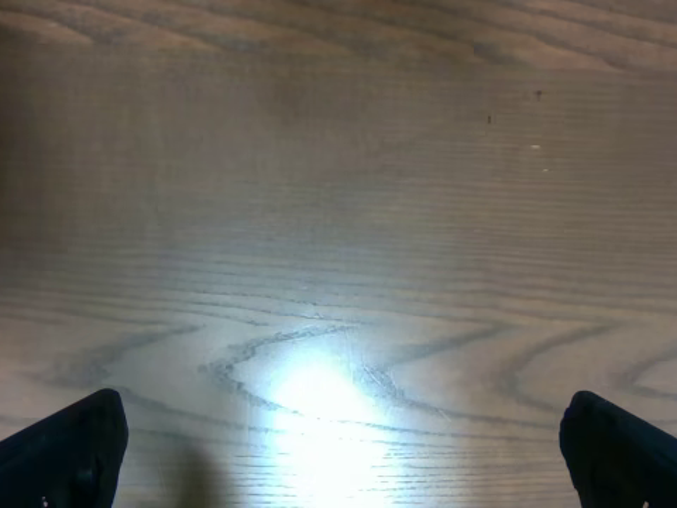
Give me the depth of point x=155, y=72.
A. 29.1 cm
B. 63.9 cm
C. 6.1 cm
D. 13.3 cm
A
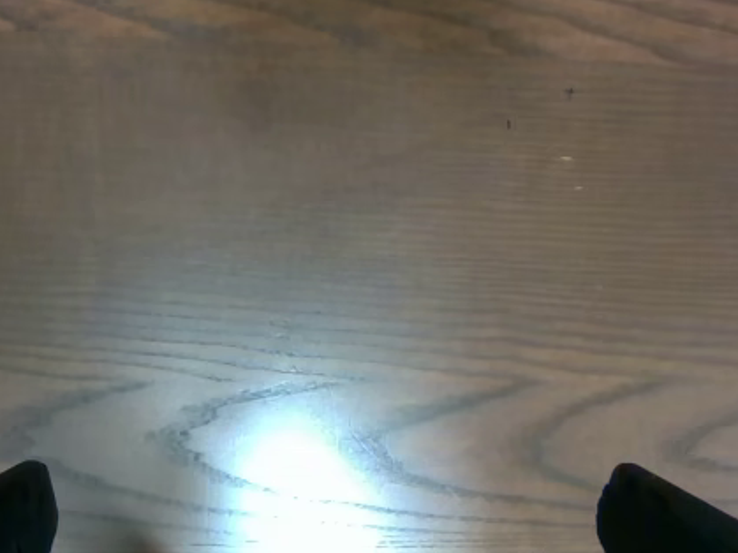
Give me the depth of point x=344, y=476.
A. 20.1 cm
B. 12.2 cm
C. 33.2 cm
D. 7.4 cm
C
